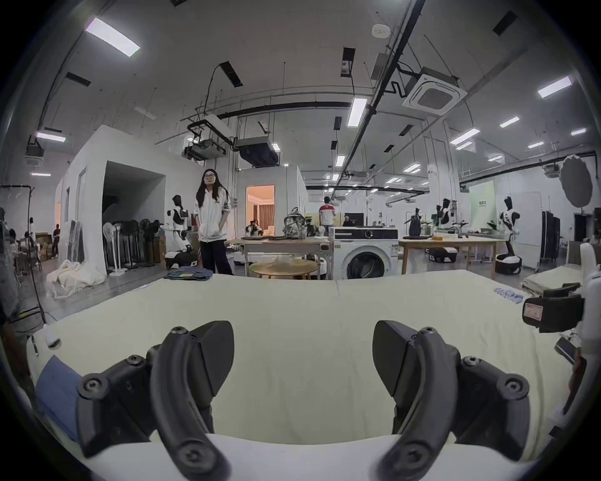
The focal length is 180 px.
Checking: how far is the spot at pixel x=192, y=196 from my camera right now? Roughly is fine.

503 cm

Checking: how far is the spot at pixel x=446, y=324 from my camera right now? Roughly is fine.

41 cm

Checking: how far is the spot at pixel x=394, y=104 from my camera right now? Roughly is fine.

450 cm

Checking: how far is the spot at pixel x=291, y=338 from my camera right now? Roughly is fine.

45 cm

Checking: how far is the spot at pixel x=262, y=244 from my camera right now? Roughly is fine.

162 cm

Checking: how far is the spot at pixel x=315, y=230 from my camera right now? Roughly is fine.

293 cm

